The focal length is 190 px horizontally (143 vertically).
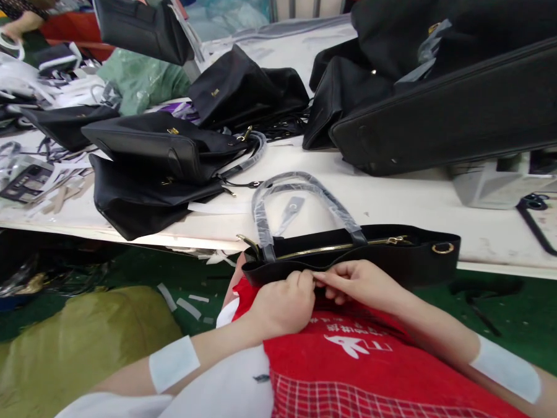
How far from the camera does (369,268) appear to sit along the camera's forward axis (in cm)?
29.0

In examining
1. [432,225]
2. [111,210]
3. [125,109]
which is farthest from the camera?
[125,109]

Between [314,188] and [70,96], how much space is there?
56.62 inches

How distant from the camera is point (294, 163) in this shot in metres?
0.522

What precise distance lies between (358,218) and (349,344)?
10.97 inches

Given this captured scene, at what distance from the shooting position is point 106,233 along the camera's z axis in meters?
0.530

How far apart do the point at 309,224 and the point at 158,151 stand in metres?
0.384

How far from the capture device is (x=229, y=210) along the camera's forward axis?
1.504 ft

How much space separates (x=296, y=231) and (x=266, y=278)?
0.446 ft

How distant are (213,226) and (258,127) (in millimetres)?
467

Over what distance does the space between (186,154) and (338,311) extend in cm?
49.3

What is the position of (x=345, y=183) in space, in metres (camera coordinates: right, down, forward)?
(0.153, -0.077, 0.475)

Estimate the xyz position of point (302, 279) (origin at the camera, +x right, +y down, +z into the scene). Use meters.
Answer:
(0.035, 0.139, 0.296)

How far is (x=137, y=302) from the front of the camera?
80.2 cm

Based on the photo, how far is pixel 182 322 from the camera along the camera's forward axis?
928 mm

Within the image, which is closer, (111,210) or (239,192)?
(111,210)

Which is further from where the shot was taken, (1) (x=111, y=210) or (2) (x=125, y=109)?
(2) (x=125, y=109)

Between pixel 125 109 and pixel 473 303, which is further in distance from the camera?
pixel 473 303

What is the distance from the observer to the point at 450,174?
1.550ft

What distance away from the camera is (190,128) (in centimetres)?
57.2

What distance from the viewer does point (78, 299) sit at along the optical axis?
2.344 feet

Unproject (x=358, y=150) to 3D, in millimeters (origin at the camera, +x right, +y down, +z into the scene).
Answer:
(159, -156, 418)

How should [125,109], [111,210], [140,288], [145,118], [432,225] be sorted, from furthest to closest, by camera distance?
[140,288] → [125,109] → [145,118] → [432,225] → [111,210]
